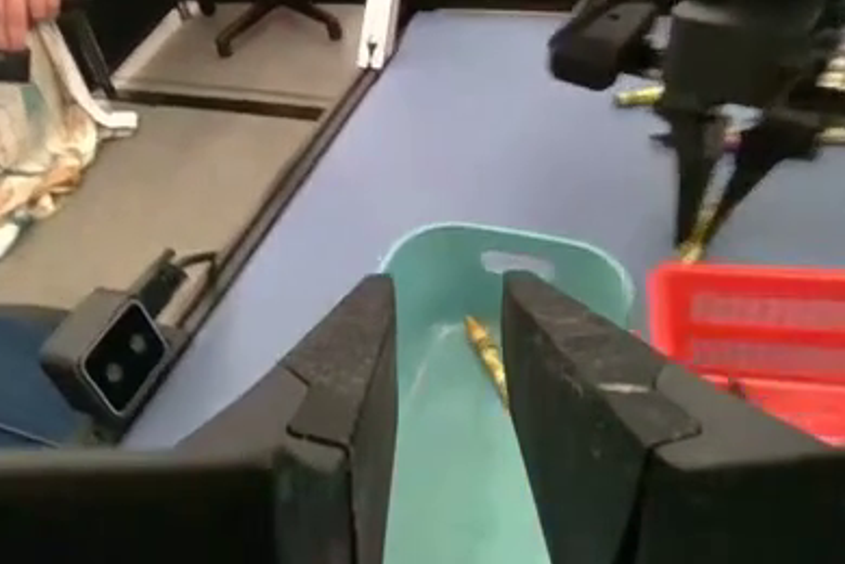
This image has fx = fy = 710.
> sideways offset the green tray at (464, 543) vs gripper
2.1 cm right, roughly.
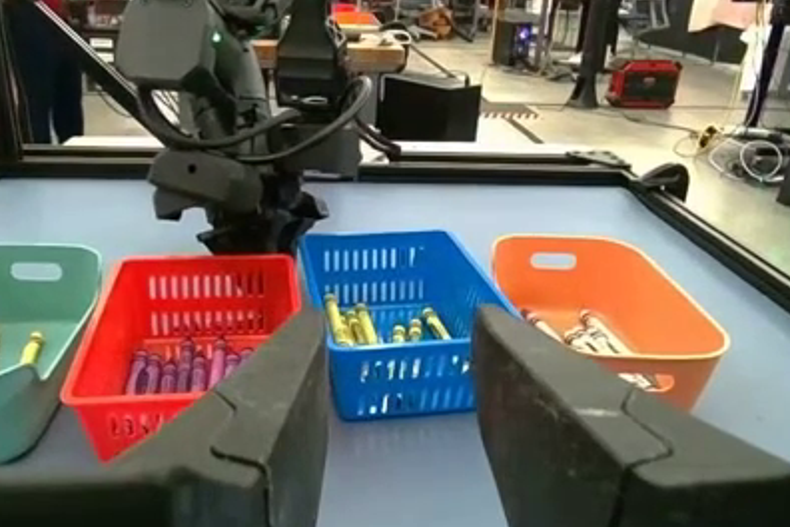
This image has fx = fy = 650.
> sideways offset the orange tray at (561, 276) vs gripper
15.2 cm right, roughly.
